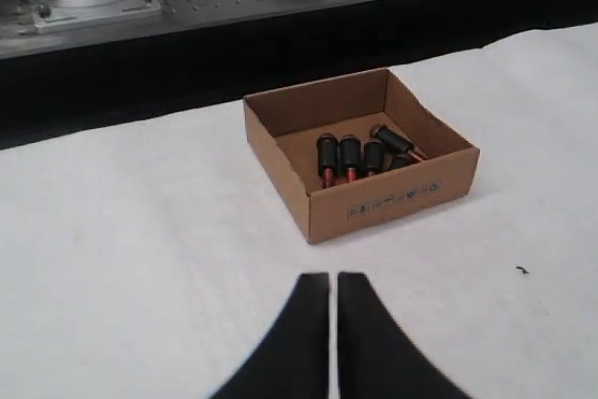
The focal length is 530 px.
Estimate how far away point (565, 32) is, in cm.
68.5
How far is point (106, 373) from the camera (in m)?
0.317
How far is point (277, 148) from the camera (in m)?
0.408
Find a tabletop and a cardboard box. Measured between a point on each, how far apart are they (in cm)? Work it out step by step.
Tabletop: at (124, 259), depth ≈ 38.3 cm
Cardboard box: at (382, 200), depth ≈ 39.7 cm
Difference across the image ≈ 19.2 cm
Depth difference = 39.7 − 38.3 = 1.4 cm
Distance = √(difference across the image² + depth difference²) = √(19.2² + 1.4²) = 19.3 cm
